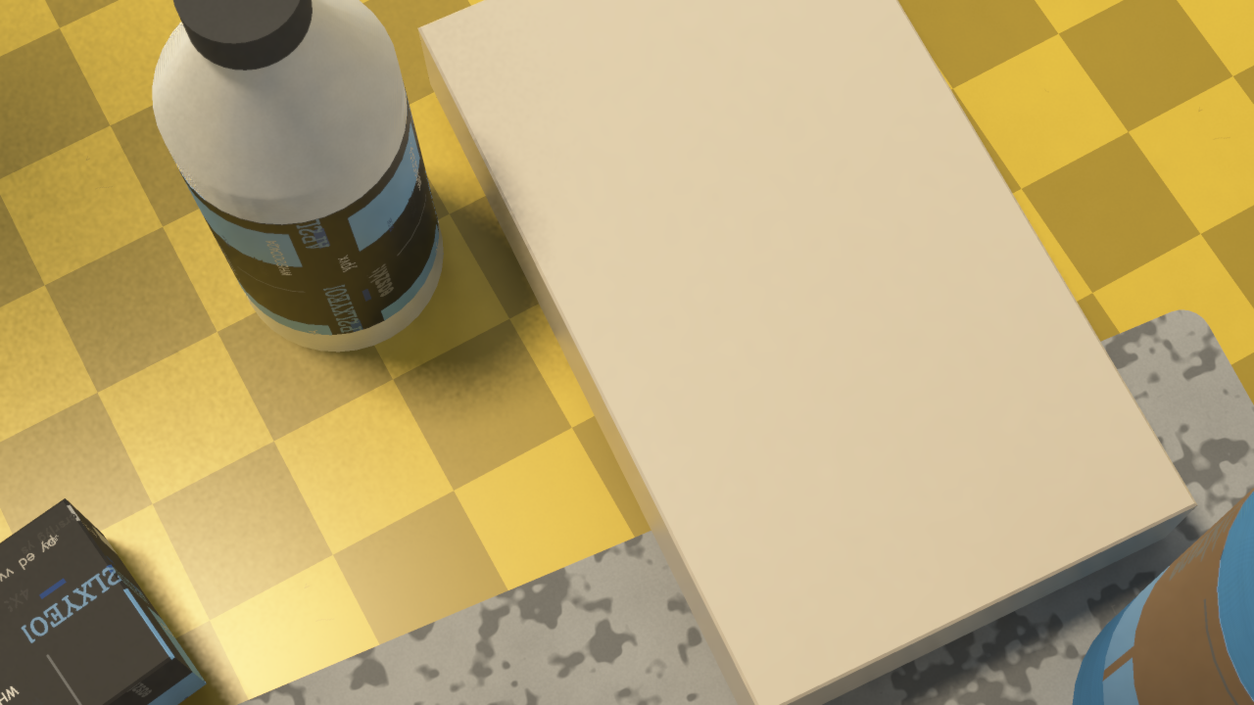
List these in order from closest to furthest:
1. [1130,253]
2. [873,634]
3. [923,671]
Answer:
[873,634] < [923,671] < [1130,253]

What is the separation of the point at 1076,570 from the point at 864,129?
0.139 metres

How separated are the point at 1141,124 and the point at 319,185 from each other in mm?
271

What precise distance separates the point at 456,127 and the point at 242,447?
4.58 inches

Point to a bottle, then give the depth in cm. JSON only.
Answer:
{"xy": [303, 164], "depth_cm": 48.2}

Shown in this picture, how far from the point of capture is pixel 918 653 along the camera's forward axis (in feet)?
1.804

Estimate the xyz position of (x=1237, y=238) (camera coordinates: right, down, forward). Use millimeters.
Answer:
(186, -35, 604)

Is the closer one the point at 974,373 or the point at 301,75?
the point at 301,75

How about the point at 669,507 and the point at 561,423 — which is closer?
the point at 669,507

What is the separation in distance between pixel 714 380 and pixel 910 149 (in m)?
0.091

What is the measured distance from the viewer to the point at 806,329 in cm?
55.3

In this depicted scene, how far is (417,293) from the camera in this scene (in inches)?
23.04

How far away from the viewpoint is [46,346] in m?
0.596

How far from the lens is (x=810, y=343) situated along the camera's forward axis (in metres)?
0.551

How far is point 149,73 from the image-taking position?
626mm

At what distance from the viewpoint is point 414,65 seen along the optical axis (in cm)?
62.6

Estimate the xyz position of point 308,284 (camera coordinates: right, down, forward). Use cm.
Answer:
(-8.7, -1.9, 54.2)

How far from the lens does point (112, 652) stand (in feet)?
1.708
